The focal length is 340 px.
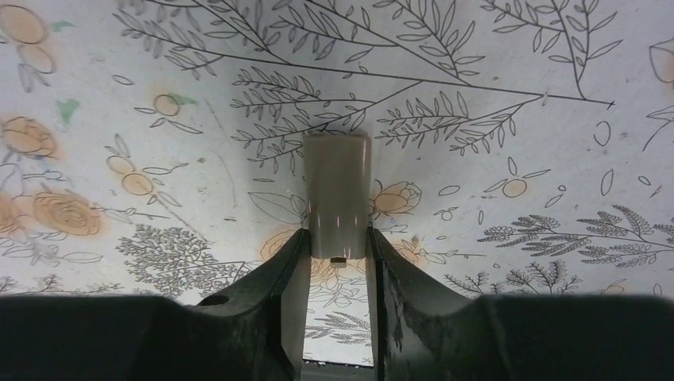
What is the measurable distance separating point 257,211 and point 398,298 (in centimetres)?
8.7

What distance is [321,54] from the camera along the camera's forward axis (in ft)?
0.341

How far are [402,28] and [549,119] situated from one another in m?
0.060

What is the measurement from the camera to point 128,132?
12.3cm

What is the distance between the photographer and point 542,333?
0.031 metres

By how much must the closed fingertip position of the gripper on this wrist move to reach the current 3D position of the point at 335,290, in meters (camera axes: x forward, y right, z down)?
(0.033, -0.002, 0.033)

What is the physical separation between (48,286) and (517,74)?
9.72 inches

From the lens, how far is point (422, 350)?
0.171 ft

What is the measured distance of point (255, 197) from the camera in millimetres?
141

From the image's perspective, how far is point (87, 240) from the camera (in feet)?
0.531

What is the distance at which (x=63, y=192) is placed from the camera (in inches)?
5.61

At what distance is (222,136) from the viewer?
0.404 feet

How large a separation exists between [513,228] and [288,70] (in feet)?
0.375

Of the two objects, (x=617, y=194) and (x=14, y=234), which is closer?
(x=617, y=194)

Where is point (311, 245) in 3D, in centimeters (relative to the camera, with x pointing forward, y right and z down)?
(14.5, -1.2, 2.2)

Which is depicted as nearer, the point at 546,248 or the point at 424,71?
the point at 424,71

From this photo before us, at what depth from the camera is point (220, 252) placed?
0.164 meters

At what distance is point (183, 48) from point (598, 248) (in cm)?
18.7

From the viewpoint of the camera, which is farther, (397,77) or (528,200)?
(528,200)

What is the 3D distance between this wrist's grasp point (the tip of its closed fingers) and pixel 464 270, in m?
0.068

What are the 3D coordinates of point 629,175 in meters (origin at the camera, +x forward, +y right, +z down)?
(0.130, 0.110, -0.007)

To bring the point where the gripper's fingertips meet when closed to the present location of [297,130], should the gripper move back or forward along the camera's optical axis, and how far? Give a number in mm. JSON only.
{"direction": "back", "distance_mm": 29}

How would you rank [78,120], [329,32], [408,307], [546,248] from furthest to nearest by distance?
[546,248]
[78,120]
[329,32]
[408,307]

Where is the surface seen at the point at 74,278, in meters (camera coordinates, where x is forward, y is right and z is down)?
(0.182, -0.142, 0.045)

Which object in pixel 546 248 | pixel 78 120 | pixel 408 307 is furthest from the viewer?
pixel 546 248

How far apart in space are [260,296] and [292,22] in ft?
0.248

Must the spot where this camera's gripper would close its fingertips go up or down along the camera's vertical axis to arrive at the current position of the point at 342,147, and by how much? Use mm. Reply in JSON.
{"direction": "up", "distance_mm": 35}
